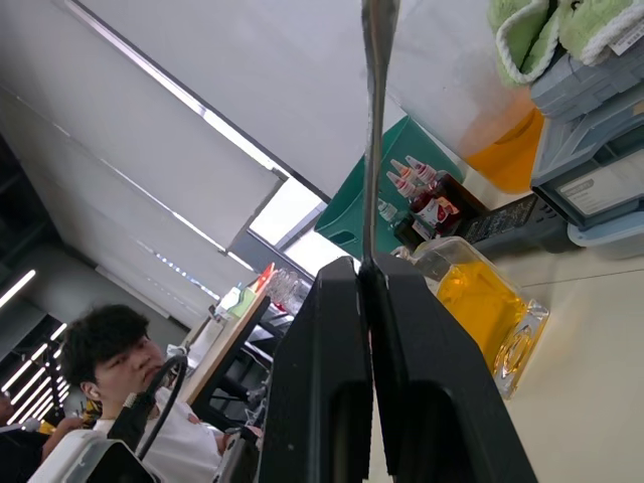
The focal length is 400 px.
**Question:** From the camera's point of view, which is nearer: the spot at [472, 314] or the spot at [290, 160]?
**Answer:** the spot at [472, 314]

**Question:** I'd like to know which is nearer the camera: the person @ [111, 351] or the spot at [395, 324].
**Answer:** the spot at [395, 324]

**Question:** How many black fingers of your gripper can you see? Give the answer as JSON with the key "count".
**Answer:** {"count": 2}

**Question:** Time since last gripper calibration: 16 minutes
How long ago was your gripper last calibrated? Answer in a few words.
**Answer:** 16 minutes ago

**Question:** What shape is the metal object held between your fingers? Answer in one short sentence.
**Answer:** It is a long, thin strip.

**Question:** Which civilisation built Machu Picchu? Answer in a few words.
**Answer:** The Inca

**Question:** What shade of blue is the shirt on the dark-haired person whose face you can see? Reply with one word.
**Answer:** White

